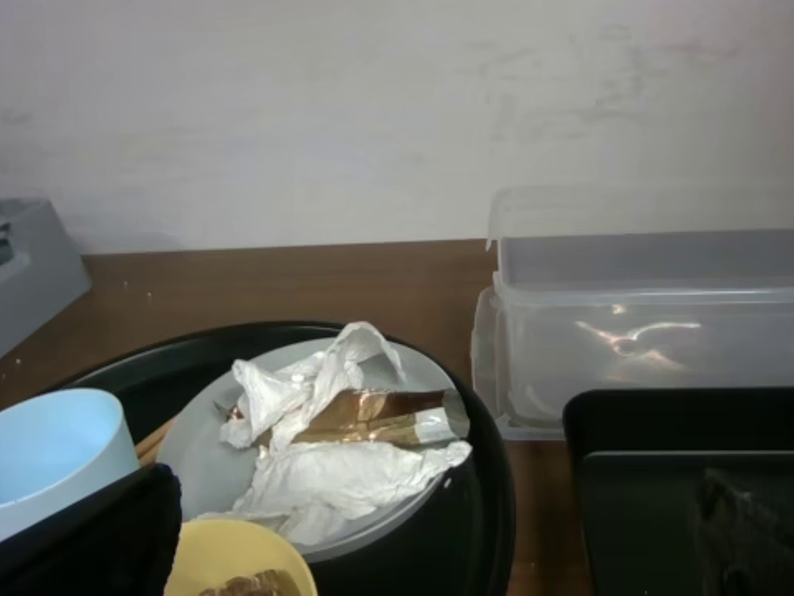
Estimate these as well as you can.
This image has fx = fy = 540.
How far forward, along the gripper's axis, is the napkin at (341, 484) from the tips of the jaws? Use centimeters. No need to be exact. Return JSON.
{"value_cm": 17}
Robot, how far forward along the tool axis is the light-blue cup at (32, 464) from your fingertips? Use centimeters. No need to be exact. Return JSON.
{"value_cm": 14}
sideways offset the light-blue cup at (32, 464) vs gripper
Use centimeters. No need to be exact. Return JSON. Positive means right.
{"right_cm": -20}
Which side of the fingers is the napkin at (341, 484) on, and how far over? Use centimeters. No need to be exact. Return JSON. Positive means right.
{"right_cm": -5}
